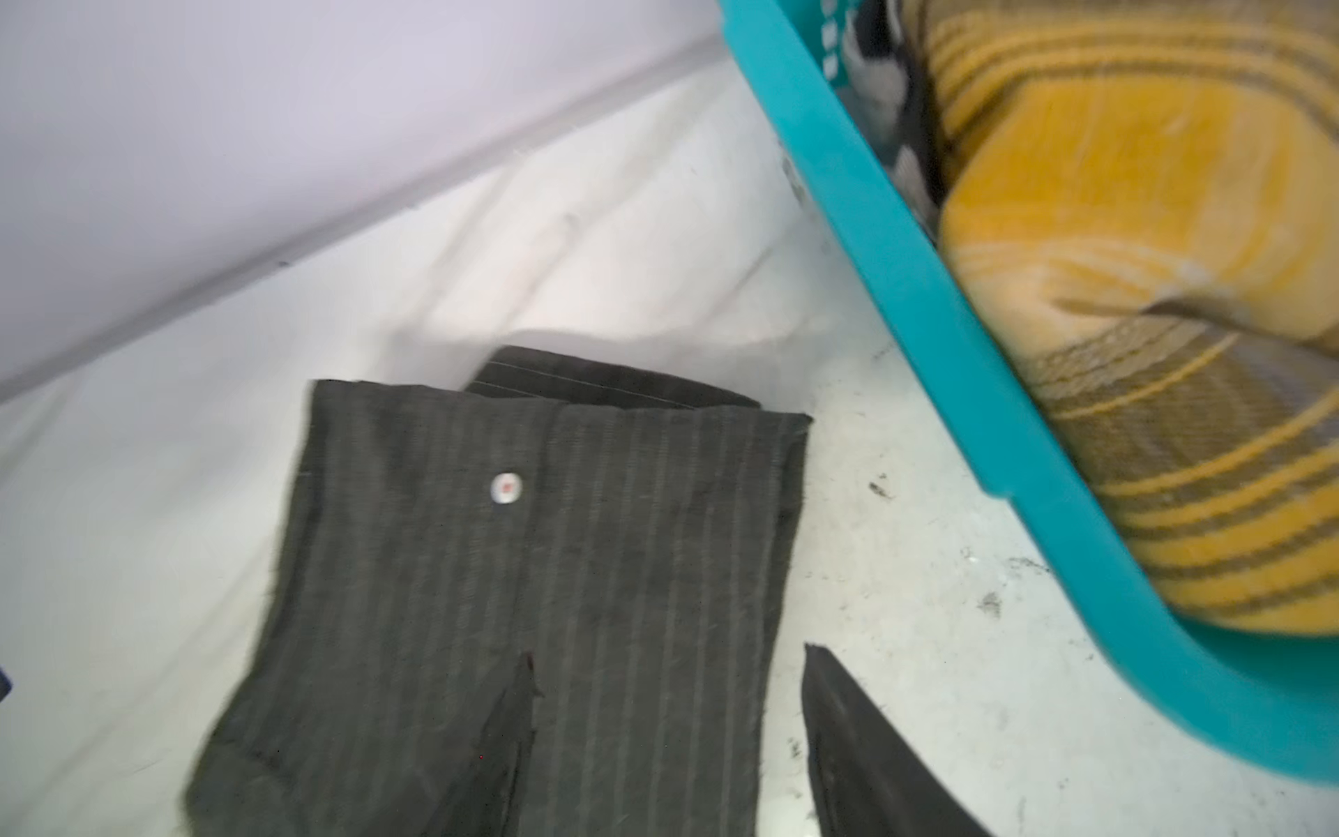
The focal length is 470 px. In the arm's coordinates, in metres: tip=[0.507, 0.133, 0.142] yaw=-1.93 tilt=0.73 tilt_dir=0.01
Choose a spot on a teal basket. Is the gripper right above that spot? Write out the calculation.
Teal basket: at (1192, 669)
Where the gripper would land: (727, 599)
Gap right in the image ≈ 0.097 m
Gap up in the image ≈ 0.002 m
Image right, in the arm's axes = (cos(yaw), sin(yaw)) = (cos(-1.93), sin(-1.93)) = (-0.352, -0.936)
Image up, in the arm's axes = (-sin(yaw), cos(yaw)) = (0.936, -0.352)
Move = gap right × image right + gap up × image up = 0.097 × (-0.352, -0.936) + 0.002 × (0.936, -0.352) = (-0.032, -0.091) m
New position = tip + move = (0.507, 0.133) + (-0.032, -0.091) = (0.475, 0.042) m
Distance to move = √((-0.032)² + (-0.091)²) = 0.096 m
Lined up (within 0.02 m)? 0.096 ≥ 0.02, so no
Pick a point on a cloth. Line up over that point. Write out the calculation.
Cloth: at (625, 573)
Where the gripper would land: (727, 599)
Gap right in the image ≈ -0.038 m
Gap up in the image ≈ 0.008 m
Image right, in the arm's axes = (cos(yaw), sin(yaw)) = (cos(-1.93), sin(-1.93)) = (-0.352, -0.936)
Image up, in the arm's axes = (-sin(yaw), cos(yaw)) = (0.936, -0.352)
Move = gap right × image right + gap up × image up = -0.038 × (-0.352, -0.936) + 0.008 × (0.936, -0.352) = (0.021, 0.033) m
New position = tip + move = (0.507, 0.133) + (0.021, 0.033) = (0.528, 0.166) m
Distance to move = √(0.021² + 0.033²) = 0.039 m
Lined up before moving (within 0.02 m)? 0.039 ≥ 0.02, so no
